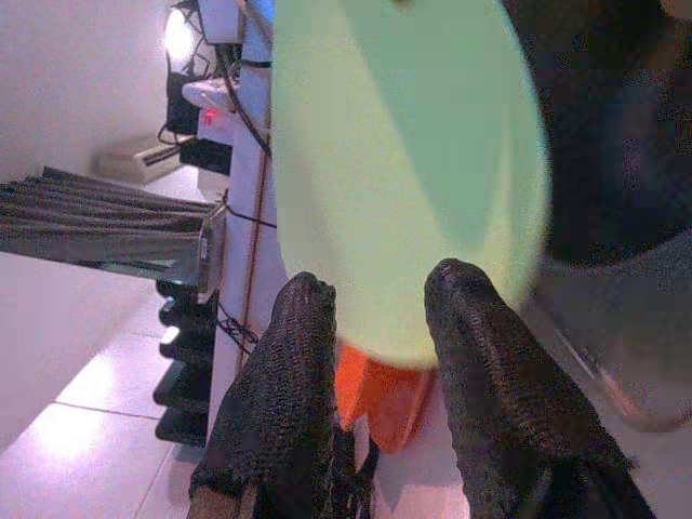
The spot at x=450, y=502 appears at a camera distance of 0.272 metres.
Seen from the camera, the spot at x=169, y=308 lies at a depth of 0.695 metres.
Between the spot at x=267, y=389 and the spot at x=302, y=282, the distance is 0.033 metres.
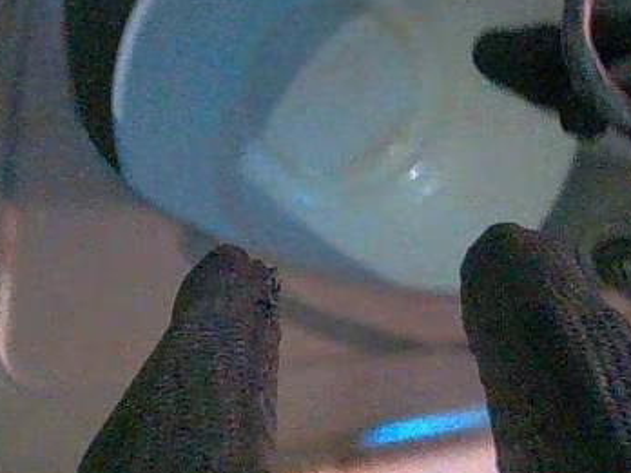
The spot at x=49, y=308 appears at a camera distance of 0.163 metres.
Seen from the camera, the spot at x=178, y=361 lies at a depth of 0.073 metres.
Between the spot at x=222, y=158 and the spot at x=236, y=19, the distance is 0.047 metres.
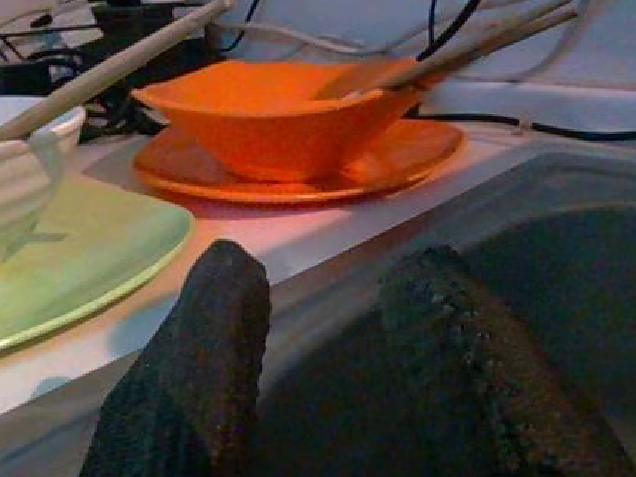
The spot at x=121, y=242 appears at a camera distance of 0.274 metres.
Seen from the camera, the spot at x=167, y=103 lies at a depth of 0.315 metres.
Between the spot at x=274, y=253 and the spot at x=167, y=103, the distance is 0.105 metres.
